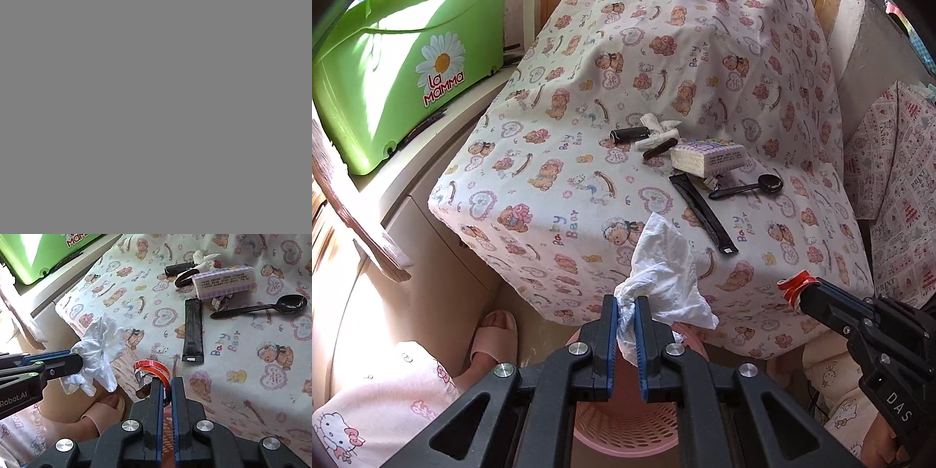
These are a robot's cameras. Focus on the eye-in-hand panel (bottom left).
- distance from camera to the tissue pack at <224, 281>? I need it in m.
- roughly 0.235 metres
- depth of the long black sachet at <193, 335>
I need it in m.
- roughly 0.231 metres
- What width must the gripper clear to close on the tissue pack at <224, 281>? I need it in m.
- roughly 0.031 metres
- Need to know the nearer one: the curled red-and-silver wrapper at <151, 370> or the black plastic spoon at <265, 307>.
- the curled red-and-silver wrapper
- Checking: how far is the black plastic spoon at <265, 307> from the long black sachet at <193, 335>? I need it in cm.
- roughly 8.9 centimetres
